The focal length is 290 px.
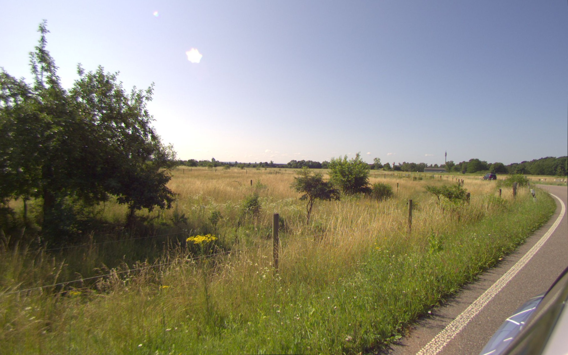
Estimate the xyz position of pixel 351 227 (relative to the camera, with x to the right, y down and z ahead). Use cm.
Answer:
(308, 222, 1275)

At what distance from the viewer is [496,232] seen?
7565 millimetres

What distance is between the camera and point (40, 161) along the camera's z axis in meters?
7.89

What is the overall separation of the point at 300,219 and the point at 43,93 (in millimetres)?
10206

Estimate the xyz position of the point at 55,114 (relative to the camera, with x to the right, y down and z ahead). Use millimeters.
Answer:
(-6224, -1596, 8142)

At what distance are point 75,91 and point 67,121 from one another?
1682mm

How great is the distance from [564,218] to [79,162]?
16.1 m

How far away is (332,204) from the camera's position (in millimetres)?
17309

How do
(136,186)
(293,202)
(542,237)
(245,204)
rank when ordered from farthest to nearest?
1. (293,202)
2. (245,204)
3. (136,186)
4. (542,237)

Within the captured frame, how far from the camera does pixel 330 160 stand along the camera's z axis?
24.8 m

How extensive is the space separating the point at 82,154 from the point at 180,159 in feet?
16.7

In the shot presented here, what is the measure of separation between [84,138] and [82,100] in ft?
5.42

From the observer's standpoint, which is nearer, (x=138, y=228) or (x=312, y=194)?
(x=138, y=228)

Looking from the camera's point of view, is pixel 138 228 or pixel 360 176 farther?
pixel 360 176

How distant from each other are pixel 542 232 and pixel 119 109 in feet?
45.4

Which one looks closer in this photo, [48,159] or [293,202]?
[48,159]

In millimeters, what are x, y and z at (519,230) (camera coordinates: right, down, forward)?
(6218, 1399, 7617)

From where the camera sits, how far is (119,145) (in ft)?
35.2

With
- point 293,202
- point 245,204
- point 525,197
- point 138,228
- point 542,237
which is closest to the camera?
point 542,237

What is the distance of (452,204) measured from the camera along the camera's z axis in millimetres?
11457

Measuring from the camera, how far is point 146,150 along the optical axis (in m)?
11.6

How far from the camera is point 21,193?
10.4 metres

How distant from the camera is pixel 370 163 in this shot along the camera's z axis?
24.8m
